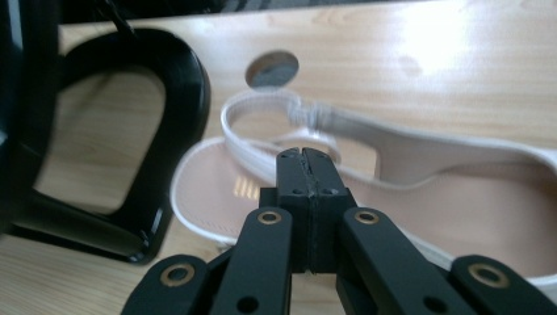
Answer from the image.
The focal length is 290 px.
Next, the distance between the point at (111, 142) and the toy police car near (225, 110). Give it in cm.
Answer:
I can't see the toy police car here.
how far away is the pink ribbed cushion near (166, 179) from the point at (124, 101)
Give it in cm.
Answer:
I can't tell, because I don't see any pink ribbed cushion.
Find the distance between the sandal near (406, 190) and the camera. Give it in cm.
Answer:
17.1 cm from the camera.
